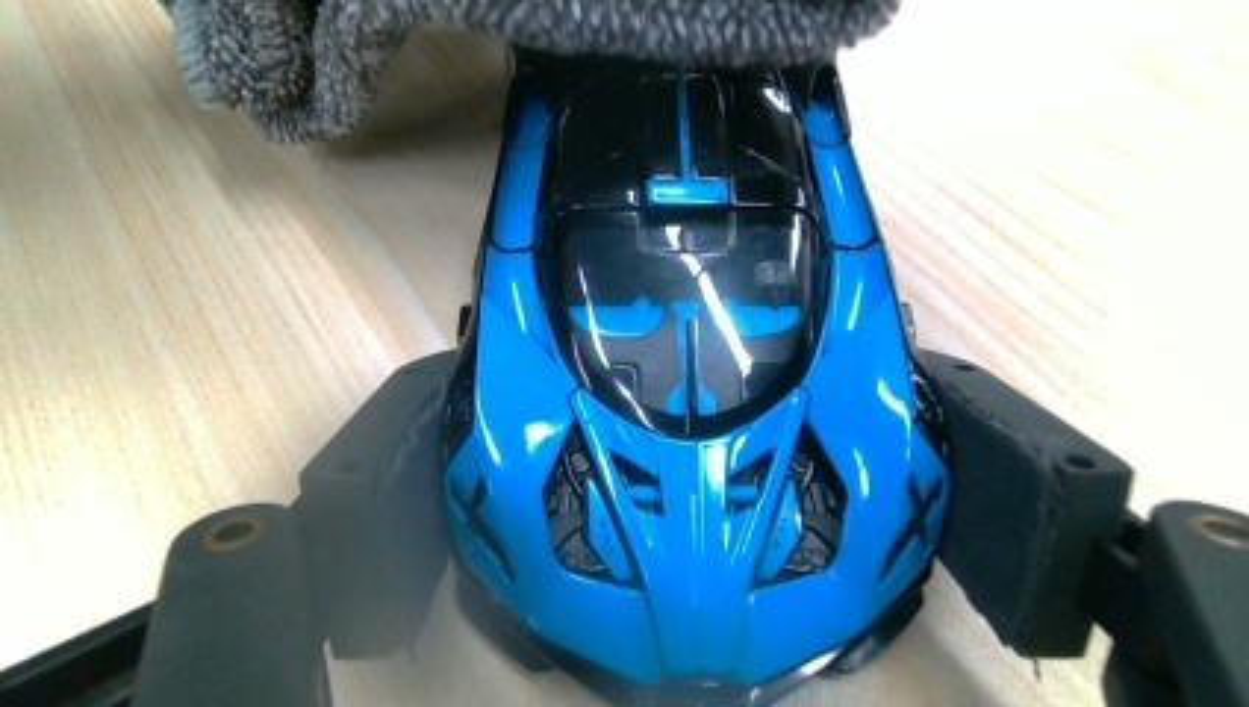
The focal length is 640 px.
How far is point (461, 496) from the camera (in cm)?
7.3
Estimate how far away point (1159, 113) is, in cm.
14.9
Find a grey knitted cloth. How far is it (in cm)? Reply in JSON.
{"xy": [284, 60], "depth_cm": 11.2}
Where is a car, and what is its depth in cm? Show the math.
Location: (696, 478)
Endpoints: (453, 371), (930, 390)
Apparent span = √((930 − 453)² + (390 − 371)²) = 477 px
Real span ≈ 5.8 cm
Depth = focal length × real span ÷ apparent span = 640 × 5.8 ÷ 477 = 7.8 cm
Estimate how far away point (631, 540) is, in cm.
7.8
